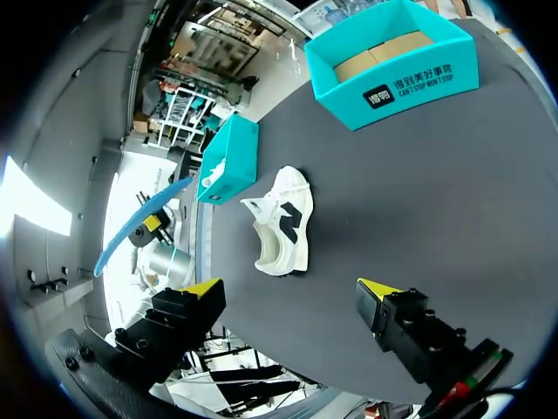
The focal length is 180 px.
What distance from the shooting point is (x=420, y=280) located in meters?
0.251

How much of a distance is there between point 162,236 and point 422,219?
1.693ft

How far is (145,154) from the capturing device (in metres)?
3.527

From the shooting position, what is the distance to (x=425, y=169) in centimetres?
26.9

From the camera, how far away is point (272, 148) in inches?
25.33

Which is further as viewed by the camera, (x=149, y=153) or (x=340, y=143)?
(x=149, y=153)

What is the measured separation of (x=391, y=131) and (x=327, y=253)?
0.314 metres

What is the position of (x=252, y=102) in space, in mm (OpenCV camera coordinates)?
(-701, -2054, 2847)

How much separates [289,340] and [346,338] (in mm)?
200

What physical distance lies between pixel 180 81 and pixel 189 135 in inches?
76.55

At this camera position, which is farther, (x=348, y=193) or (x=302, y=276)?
(x=302, y=276)

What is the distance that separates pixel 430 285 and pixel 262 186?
587 mm

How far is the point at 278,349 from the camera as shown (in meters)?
0.478

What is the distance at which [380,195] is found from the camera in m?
0.336

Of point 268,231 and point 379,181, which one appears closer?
point 379,181

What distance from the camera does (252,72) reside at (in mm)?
3280

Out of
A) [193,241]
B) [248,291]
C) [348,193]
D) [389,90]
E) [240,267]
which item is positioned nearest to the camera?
[389,90]

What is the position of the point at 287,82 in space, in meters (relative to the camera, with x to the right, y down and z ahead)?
(-0.050, -1.912, 2.146)

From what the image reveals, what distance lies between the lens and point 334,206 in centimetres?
41.7

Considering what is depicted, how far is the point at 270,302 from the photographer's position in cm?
53.7

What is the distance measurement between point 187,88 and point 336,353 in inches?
149.31

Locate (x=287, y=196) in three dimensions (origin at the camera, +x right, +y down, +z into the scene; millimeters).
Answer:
(-9, -45, 448)

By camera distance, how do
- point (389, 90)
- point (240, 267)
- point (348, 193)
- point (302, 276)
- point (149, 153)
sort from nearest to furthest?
point (389, 90), point (348, 193), point (302, 276), point (240, 267), point (149, 153)
